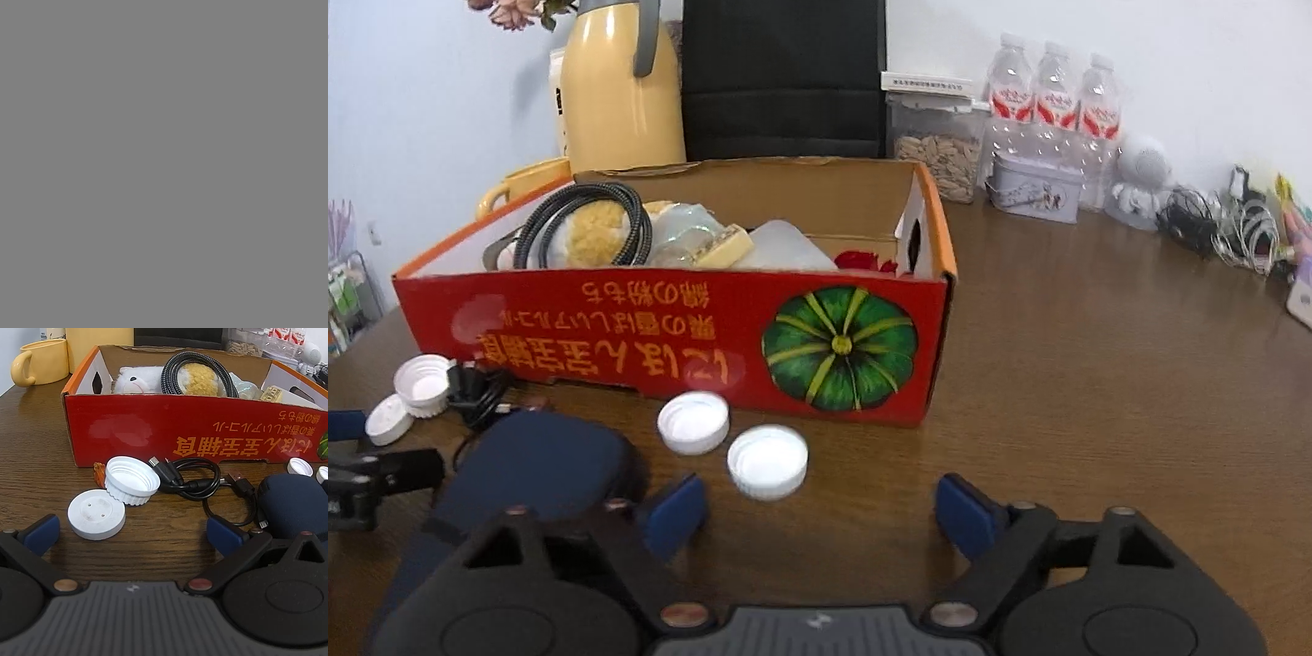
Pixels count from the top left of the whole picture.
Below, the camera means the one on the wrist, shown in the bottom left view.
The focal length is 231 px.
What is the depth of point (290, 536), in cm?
11.6
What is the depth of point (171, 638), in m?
0.039
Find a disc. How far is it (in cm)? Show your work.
Location: (97, 513)
Endpoints: (67, 514), (124, 514)
Apparent span = 124 - 67 = 57 px
Actual span ~ 4.0 cm
Depth = focal length * actual span / apparent span = 231 * 4.0 / 57 = 16.2 cm
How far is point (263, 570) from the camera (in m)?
0.059
